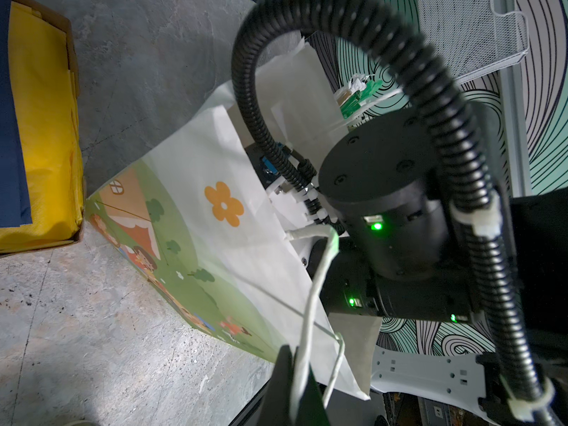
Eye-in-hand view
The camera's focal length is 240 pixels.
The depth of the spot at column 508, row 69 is 18.4 inches.
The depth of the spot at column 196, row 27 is 16.5 inches.
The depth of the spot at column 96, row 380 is 10.4 inches.
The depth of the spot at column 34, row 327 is 9.3 inches.
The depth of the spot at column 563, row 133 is 18.0 inches.
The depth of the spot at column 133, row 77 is 13.1 inches.
